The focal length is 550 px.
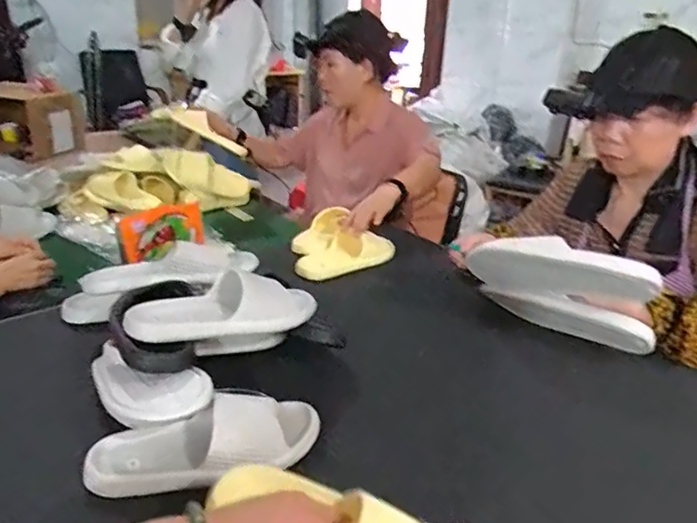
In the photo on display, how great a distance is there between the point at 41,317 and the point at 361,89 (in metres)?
1.07

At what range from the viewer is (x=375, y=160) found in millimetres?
1709

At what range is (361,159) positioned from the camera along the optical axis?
1.71 meters

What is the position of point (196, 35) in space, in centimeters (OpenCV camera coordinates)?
(-58.0, -85.8, 207.3)

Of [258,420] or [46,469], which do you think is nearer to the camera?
[258,420]

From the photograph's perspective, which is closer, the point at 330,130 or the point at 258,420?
the point at 258,420

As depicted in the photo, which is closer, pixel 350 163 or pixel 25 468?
pixel 25 468

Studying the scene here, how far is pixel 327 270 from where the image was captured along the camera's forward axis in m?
1.10

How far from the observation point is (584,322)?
0.88m

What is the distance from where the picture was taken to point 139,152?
1.70m

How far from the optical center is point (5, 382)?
3.391 feet

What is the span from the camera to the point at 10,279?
109.9 centimetres

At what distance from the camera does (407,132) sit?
5.551 feet

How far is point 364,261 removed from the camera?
1.14m

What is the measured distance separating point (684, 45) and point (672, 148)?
0.560 feet

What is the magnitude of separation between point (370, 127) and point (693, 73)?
2.982 feet

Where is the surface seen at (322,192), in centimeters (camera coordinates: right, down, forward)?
(-8.3, -22.4, 177.1)

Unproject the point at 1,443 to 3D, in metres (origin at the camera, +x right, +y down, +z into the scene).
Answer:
(-0.695, 0.365, 1.086)

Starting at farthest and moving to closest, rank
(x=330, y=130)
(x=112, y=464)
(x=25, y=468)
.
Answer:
(x=330, y=130) > (x=25, y=468) > (x=112, y=464)

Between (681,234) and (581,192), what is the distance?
0.704 feet

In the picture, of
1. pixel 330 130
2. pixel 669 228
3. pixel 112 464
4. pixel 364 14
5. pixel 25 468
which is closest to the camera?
pixel 112 464

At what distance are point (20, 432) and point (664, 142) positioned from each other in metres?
1.32

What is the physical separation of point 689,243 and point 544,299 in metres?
0.30
